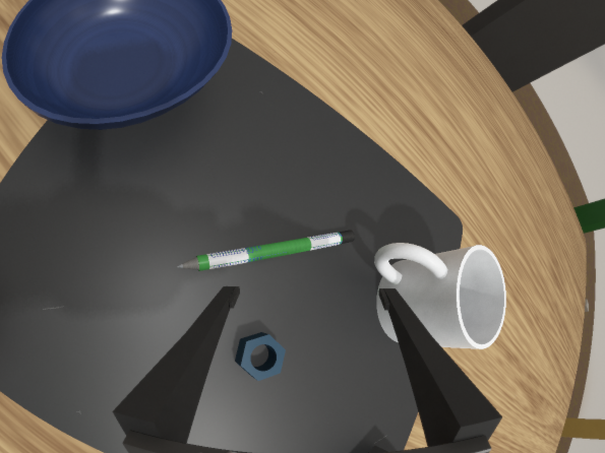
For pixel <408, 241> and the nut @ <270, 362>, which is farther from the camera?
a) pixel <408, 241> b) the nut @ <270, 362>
a)
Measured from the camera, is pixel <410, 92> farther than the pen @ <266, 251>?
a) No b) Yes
b)
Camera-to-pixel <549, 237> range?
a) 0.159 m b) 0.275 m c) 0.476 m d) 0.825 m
c)
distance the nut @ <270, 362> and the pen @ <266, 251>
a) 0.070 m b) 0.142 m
a)
